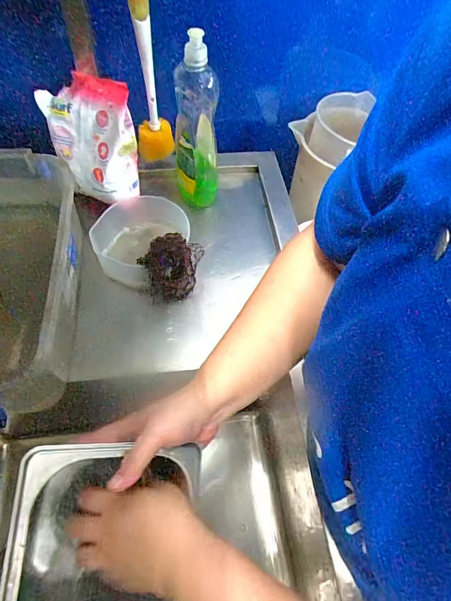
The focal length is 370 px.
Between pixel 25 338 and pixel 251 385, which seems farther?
pixel 25 338

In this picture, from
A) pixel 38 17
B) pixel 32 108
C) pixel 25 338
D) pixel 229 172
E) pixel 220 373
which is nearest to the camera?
pixel 220 373

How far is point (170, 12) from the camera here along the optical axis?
451 mm

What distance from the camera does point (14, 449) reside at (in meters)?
0.68

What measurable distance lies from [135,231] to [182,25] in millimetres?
314

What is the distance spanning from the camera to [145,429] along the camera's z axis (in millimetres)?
335

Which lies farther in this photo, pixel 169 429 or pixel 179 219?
pixel 179 219

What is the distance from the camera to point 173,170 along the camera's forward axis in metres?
0.76

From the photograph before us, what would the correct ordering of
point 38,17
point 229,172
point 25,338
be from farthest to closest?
point 229,172 → point 25,338 → point 38,17

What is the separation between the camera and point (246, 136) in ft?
2.54

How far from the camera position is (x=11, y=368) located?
2.254 feet

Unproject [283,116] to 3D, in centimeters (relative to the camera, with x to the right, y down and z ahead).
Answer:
(11.7, -36.9, 74.0)

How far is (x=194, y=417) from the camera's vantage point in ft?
1.15

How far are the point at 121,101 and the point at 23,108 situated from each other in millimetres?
154

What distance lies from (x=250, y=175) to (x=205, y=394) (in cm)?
55.9

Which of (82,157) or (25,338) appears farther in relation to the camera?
(25,338)

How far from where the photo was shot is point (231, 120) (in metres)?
0.72

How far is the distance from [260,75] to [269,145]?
20.1 cm

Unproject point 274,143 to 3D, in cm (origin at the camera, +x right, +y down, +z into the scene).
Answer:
(10.6, -33.9, 79.2)

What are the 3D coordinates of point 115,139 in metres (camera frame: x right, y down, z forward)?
(-0.175, -0.257, 0.586)

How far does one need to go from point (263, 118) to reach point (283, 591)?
0.74m

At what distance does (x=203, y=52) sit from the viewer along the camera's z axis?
54.4cm

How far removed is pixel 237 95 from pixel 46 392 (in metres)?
0.66
